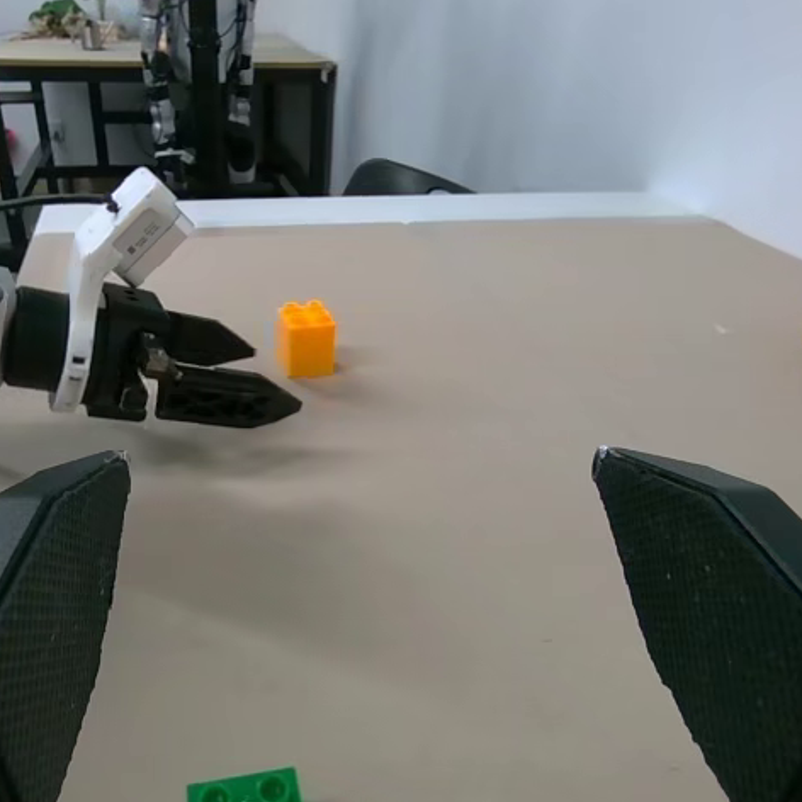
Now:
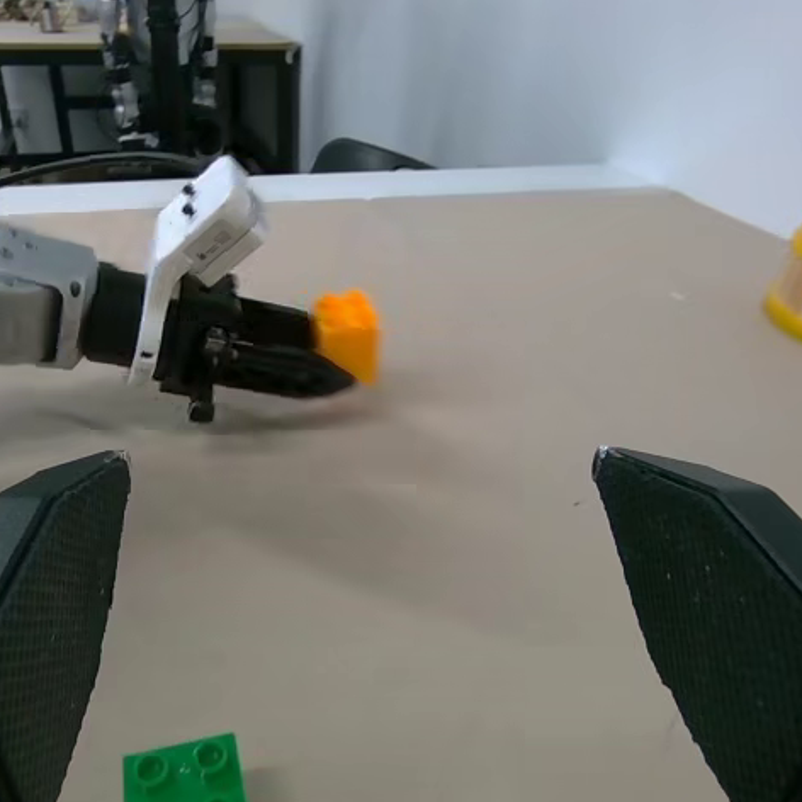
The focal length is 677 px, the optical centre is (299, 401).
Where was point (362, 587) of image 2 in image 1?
[411, 619]
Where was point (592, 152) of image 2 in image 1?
[631, 178]
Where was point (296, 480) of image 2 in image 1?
[343, 508]
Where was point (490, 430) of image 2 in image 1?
[535, 463]
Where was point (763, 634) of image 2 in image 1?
on the gripper
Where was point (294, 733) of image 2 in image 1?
[346, 766]
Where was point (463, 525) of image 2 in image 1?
[509, 560]
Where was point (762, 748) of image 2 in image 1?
on the gripper
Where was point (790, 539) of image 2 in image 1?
on the gripper
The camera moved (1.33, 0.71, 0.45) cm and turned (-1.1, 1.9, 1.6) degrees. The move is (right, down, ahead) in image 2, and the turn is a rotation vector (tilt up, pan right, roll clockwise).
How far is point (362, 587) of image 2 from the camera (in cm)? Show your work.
Same point in image 1: (411, 619)
Lens distortion: small
Without the rotation = (411, 619) rotated by (1.1, -1.9, -1.6) degrees = (393, 601)
Disparity in x = 393 − 362 = 31 px
Pixels from centre = 393 − 299 = 94 px
Depth = (focal length × move right − pixels from centre × move ahead) / disparity = (677 × 1.33 − 94 × 0.45) / 31 = (900.41 − 42.3) / 31 = 858.11 / 31 = 27.7 cm
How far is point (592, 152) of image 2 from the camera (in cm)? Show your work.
Same point in image 1: (631, 178)
Lens distortion: small
Without the rotation = (631, 178) rotated by (1.1, -1.9, -1.6) degrees = (599, 158)
Disparity in x = 599 − 592 = 7 px, too small to triangulate
Estimated depth ≈ 92.3 cm
